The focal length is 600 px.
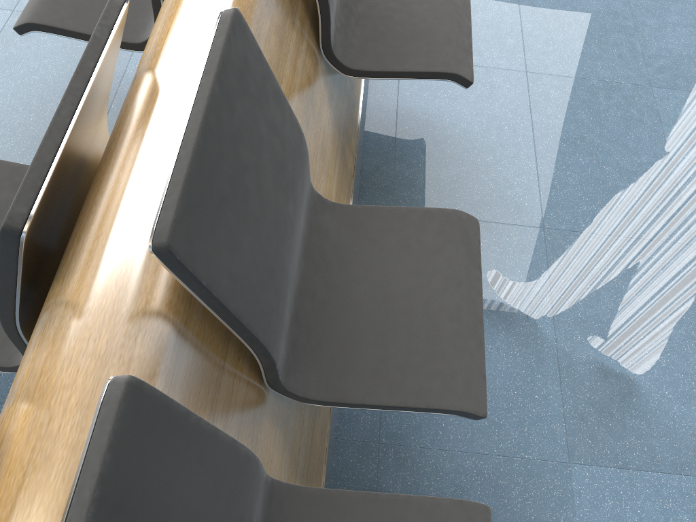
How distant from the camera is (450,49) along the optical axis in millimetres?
1729

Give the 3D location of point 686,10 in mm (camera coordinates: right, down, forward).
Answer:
(1470, -1089, 2620)

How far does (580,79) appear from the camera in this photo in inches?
91.6

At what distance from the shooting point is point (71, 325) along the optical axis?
799mm

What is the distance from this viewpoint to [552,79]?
2316 mm

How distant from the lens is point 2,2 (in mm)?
2301

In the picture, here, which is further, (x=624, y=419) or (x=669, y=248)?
(x=624, y=419)

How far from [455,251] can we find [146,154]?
71cm

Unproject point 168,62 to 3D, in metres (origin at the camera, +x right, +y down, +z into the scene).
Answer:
(-0.32, -0.35, 1.07)

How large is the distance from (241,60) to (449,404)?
0.74m

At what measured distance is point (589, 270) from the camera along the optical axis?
4.88ft

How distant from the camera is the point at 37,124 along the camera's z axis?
200 centimetres

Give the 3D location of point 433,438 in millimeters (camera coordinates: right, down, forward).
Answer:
(221, 456, 1552)

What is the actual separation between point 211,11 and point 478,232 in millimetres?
757

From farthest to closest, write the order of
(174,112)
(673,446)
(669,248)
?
(673,446) > (669,248) > (174,112)

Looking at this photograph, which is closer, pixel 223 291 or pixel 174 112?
pixel 223 291

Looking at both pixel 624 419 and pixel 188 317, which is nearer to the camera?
pixel 188 317

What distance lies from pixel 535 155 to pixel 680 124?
1017 millimetres

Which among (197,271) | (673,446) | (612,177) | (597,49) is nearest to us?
(197,271)

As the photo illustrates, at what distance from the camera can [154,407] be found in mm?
695

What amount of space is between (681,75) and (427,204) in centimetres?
128

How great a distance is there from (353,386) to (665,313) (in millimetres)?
800

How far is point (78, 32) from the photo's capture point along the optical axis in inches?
65.6
